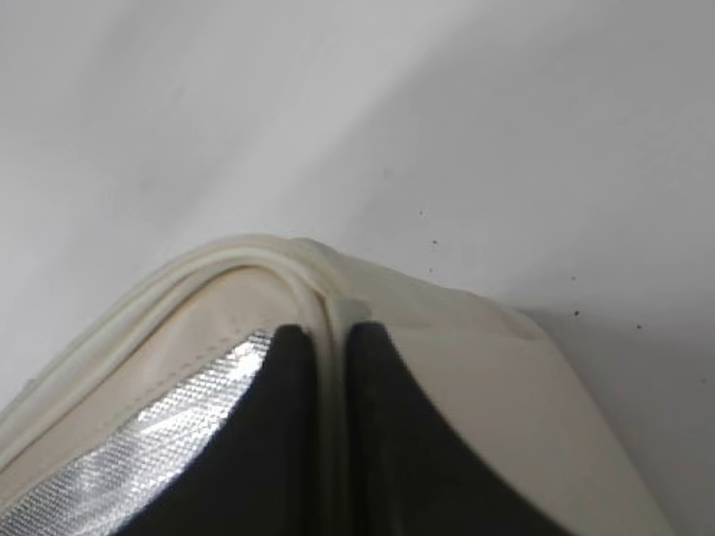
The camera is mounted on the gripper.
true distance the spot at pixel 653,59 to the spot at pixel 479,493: 184 mm
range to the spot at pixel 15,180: 409 mm
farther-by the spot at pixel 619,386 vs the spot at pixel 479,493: 140 mm
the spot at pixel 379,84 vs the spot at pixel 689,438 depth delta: 69 mm
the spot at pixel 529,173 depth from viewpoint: 235 mm
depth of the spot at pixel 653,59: 216 mm
